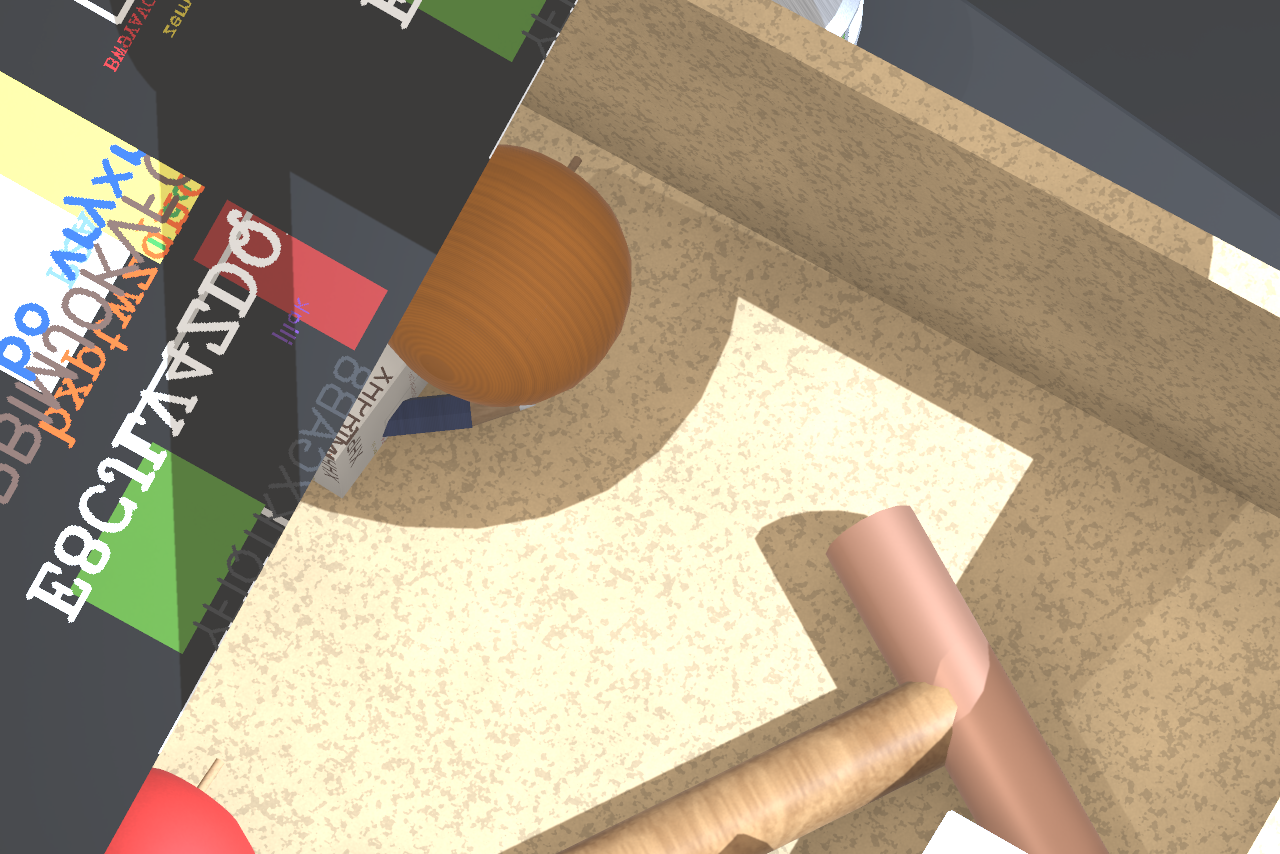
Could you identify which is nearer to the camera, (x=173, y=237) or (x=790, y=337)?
(x=173, y=237)

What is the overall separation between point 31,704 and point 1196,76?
4.280 ft

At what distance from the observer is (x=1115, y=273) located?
1101 mm

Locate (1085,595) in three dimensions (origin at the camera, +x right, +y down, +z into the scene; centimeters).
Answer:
(12.2, 4.6, 116.6)

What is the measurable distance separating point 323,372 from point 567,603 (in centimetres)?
15.7

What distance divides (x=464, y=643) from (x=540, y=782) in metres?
0.045

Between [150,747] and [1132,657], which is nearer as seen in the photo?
[150,747]

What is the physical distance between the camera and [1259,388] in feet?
3.645

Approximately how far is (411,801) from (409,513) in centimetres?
8.3

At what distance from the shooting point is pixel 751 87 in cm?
112.8

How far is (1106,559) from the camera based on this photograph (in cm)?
117.0

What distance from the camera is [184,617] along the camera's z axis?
1025 mm

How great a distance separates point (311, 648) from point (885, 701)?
0.518 feet

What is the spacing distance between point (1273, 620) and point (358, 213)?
0.954 feet

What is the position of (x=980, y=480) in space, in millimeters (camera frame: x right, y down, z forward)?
(94, 15, 1179)

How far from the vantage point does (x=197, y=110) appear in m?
1.033

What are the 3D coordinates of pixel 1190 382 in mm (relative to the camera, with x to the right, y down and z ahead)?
(146, -12, 1132)

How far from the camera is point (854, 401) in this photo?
1.189m

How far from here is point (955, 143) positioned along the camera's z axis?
108.9 cm

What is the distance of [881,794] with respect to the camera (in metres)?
1.130
